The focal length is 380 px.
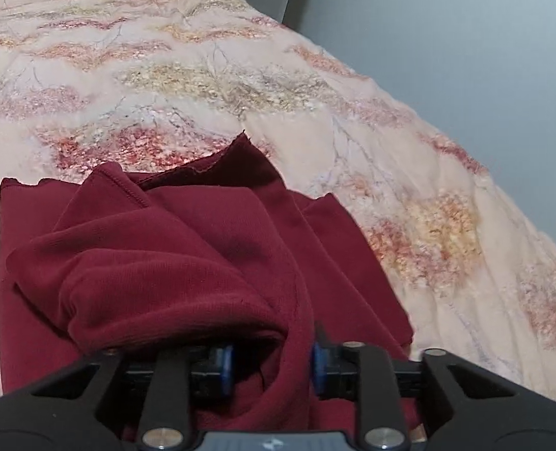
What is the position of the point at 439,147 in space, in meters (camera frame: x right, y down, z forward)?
(0.264, -0.129, 0.570)

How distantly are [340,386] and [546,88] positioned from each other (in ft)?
5.18

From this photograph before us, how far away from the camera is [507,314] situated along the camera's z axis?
31.4 centimetres

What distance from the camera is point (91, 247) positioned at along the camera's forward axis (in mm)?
161

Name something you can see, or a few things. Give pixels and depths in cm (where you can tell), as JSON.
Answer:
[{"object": "flowered quilt", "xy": [219, 79], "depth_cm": 56.3}, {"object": "dark red garment", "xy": [168, 251]}]

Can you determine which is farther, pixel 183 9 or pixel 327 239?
pixel 183 9

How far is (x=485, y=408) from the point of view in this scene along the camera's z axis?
0.06 meters

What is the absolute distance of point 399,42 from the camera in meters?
1.76

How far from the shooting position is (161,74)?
52.4cm

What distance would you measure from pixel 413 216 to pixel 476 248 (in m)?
0.08

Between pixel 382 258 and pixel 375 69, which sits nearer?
pixel 382 258

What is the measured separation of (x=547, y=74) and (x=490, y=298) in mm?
1341

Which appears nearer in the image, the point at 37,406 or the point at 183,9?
the point at 37,406

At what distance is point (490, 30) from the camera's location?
1.29 metres

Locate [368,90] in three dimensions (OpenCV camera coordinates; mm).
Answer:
(174, -259, 679)

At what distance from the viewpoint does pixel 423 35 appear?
1.61m

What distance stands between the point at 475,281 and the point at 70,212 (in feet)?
1.19

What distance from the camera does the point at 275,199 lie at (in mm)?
296
